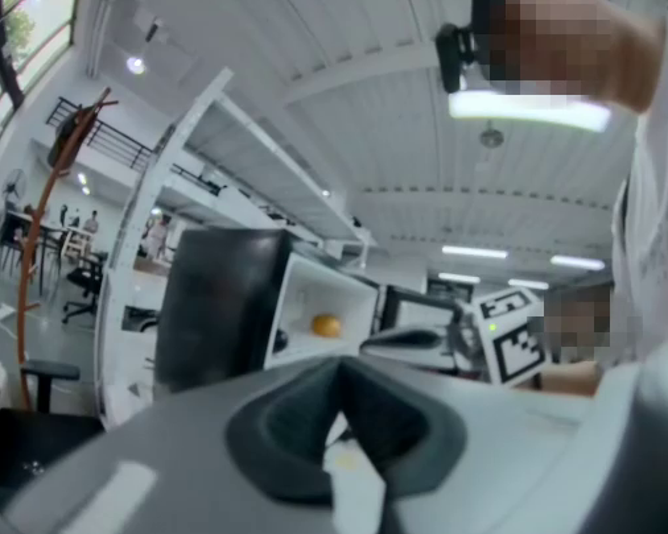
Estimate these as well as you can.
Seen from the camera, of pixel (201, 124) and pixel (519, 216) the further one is pixel (519, 216).
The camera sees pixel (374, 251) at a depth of 553.5 centimeters.
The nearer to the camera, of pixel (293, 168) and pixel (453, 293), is pixel (293, 168).
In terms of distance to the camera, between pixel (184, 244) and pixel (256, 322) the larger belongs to pixel (184, 244).
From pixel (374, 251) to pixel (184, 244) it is 540.1 centimeters.
